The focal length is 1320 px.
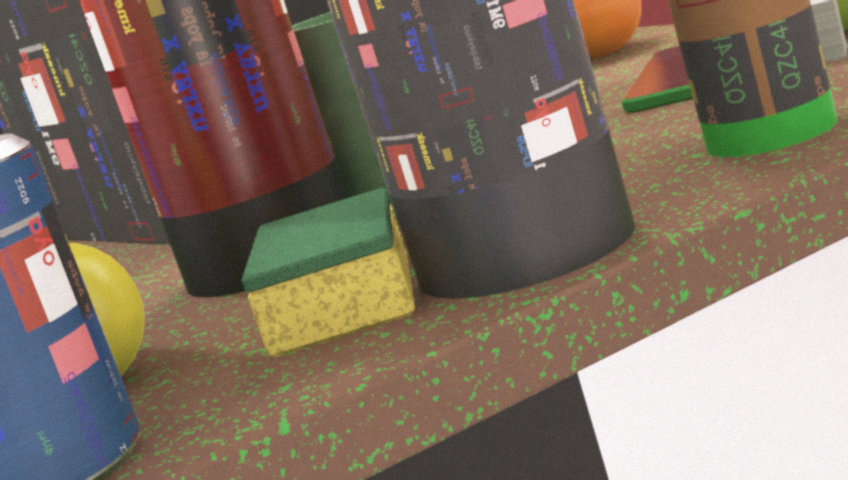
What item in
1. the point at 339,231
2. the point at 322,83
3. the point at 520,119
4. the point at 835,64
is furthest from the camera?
the point at 835,64

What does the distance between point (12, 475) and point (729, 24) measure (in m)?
0.330

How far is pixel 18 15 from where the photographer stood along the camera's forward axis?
0.799 m

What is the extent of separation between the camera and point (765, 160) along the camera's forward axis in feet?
1.780

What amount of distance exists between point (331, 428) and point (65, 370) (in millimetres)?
85

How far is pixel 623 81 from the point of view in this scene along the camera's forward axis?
2.690ft

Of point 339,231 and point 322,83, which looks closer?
point 339,231

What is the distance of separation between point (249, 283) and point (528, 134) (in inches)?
4.50

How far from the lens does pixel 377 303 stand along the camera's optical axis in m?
0.482

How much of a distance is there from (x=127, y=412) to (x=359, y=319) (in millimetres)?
94

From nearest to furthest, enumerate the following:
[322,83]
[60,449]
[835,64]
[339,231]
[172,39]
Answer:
[60,449] → [339,231] → [172,39] → [322,83] → [835,64]

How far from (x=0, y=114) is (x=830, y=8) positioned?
0.540 metres

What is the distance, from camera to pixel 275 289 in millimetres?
480

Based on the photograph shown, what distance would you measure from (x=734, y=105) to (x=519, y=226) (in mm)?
137

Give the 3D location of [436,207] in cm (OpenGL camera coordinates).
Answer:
(0.5, 1.2, -47.8)

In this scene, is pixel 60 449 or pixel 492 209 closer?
pixel 60 449

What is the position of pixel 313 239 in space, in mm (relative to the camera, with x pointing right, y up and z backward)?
(-42, 0, -505)

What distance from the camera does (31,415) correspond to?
39.8 centimetres

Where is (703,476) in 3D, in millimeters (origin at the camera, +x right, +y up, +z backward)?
(364, -308, -1715)

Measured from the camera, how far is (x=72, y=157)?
0.821 meters

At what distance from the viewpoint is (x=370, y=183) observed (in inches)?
25.41

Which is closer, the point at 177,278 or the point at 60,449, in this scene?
the point at 60,449

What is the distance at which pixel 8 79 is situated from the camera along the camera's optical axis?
85.4cm
